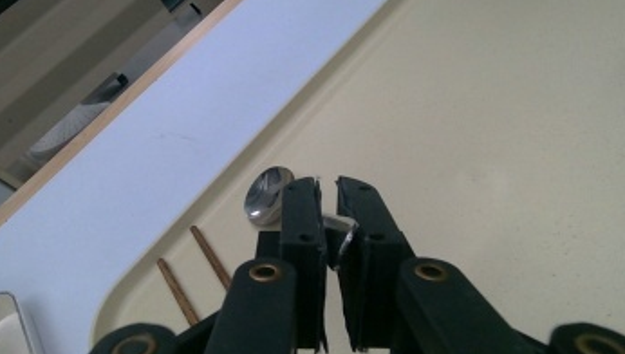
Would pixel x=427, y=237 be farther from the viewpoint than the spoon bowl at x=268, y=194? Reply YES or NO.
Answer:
NO
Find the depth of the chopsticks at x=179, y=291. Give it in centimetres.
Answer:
20.8
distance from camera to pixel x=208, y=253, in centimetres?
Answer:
21.8
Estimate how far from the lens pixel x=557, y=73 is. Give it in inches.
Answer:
8.3
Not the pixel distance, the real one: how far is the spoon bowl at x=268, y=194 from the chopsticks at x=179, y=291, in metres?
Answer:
0.072
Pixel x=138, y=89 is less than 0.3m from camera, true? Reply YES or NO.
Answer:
NO
